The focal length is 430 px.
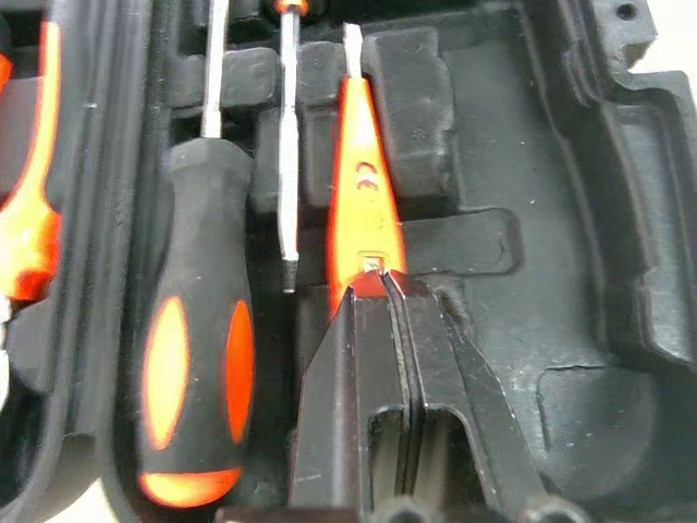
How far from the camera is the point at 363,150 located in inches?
4.32

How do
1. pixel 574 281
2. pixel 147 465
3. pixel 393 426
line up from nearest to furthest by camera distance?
1. pixel 393 426
2. pixel 147 465
3. pixel 574 281

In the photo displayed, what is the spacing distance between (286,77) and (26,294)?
0.094 m

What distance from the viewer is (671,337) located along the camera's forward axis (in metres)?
0.093

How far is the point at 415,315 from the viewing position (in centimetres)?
9.3

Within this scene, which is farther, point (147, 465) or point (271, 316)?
point (271, 316)

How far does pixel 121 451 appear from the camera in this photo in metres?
0.095

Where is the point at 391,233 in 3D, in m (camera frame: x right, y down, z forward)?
(0.010, -0.007, 0.106)

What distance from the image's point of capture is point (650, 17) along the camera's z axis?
106mm

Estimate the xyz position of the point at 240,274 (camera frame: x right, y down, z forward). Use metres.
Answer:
(-0.027, 0.003, 0.107)

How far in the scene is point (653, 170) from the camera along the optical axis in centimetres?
10.2

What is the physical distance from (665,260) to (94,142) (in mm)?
146

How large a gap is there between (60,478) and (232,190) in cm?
8.1

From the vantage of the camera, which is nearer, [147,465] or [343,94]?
[147,465]

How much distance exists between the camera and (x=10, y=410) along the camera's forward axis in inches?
4.25

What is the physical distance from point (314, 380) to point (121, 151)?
83 mm

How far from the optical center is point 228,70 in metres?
0.123

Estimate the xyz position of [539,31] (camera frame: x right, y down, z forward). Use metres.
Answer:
(0.058, -0.071, 0.129)

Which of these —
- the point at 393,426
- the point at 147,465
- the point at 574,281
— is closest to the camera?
the point at 393,426

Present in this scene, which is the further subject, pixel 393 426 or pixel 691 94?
pixel 691 94

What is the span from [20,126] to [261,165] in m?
0.080

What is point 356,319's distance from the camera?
0.297 ft

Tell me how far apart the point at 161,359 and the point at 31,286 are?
2.00 inches
